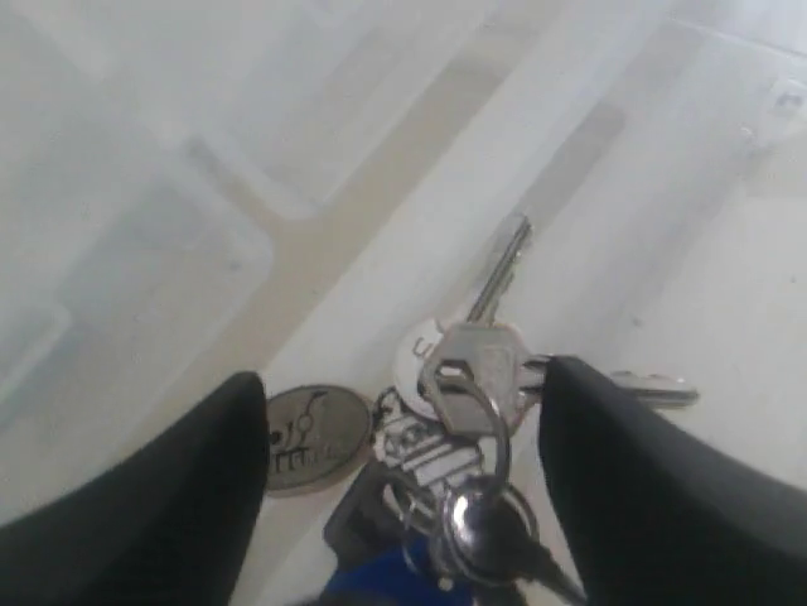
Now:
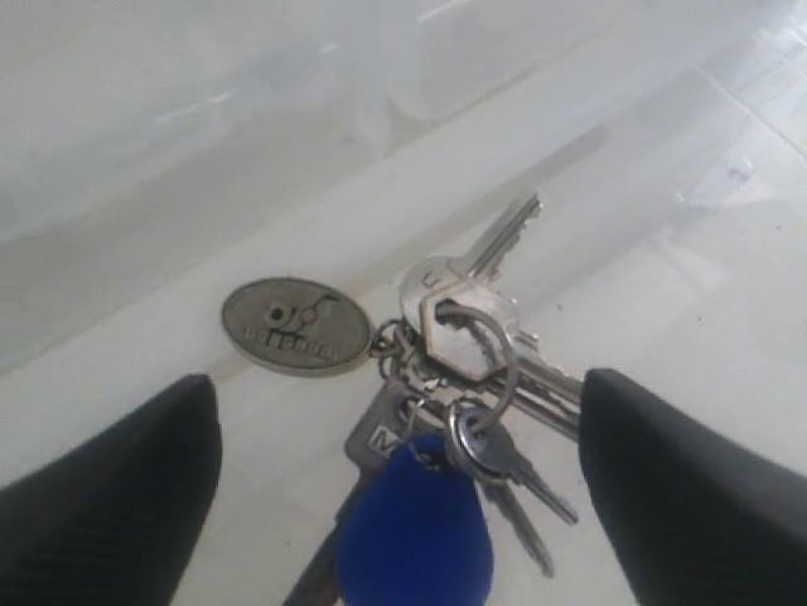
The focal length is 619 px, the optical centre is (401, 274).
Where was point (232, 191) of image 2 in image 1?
[271, 302]
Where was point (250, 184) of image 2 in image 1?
[286, 290]
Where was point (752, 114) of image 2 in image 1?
[781, 28]
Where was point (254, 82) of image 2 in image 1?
[268, 193]
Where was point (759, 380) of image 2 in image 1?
out of view
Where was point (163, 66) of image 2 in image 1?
[189, 208]
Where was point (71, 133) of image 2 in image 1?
[126, 297]
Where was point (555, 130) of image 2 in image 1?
[567, 128]
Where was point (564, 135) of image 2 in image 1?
[578, 129]
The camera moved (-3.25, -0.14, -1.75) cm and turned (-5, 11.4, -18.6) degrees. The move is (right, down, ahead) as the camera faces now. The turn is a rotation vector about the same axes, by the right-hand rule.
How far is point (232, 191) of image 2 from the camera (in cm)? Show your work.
Match in image 1: (271, 302)
Lens distortion: small
Without the rotation = (271, 302) rotated by (5, -11.4, 18.6) degrees = (143, 182)
Disparity in x = 143 - 232 = -89 px
Pixels from centre = 143 - 401 = -258 px
Depth = (focal length · move right - pixels from centre · move ahead) / disparity = (619 · (-3.25) - (-258) · (-1.75)) / (-89) = (-2011.75 - 451.5) / (-89) = -2463.25 / (-89) = 27.7 cm
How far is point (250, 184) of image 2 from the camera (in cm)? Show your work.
Match in image 1: (286, 290)
Lens distortion: small
Without the rotation = (286, 290) rotated by (5, -11.4, 18.6) degrees = (163, 175)
Disparity in x = 163 - 250 = -87 px
Pixels from centre = 163 - 401 = -238 px
Depth = (focal length · move right - pixels from centre · move ahead) / disparity = (619 · (-3.25) - (-238) · (-1.75)) / (-87) = (-2011.75 - 416.5) / (-87) = -2428.25 / (-87) = 27.9 cm
